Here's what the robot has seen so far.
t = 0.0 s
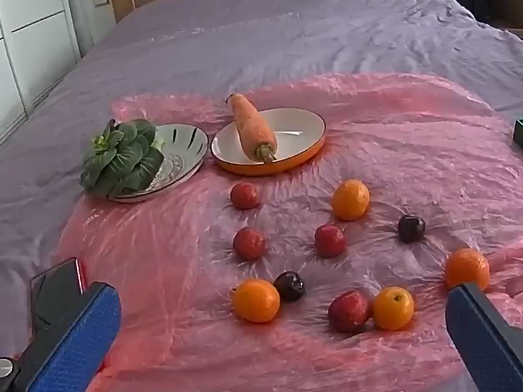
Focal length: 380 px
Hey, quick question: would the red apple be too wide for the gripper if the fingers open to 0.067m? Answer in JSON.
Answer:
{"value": false}
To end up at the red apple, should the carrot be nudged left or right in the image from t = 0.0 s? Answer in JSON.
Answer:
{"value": "right"}
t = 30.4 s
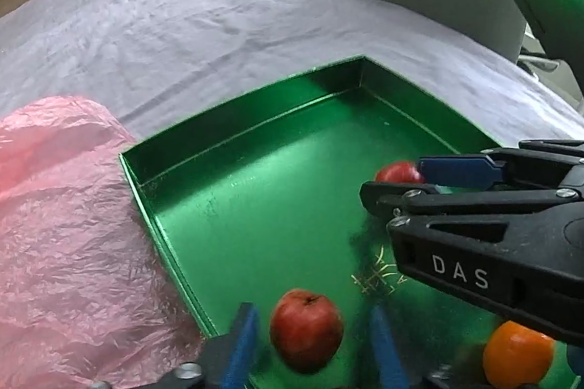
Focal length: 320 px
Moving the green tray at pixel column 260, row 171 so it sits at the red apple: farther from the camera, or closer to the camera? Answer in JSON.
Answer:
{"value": "closer"}
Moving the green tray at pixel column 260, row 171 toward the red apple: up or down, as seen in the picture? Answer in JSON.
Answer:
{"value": "down"}
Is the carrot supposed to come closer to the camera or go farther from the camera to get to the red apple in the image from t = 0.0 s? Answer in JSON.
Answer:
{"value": "closer"}
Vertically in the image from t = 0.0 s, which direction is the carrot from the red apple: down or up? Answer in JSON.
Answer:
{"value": "up"}
